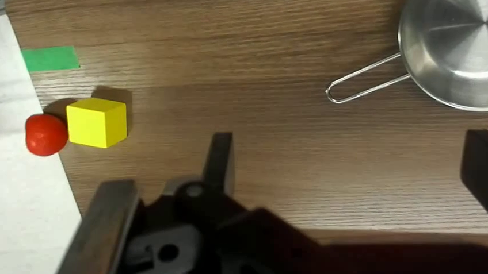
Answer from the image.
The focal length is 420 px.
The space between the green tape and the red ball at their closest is 4.1 centimetres.
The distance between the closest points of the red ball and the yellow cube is 1.6 centimetres.
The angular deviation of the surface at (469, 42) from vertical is 88 deg.
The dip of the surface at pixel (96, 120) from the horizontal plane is 2 deg.
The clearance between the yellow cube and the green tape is 3.0 centimetres.
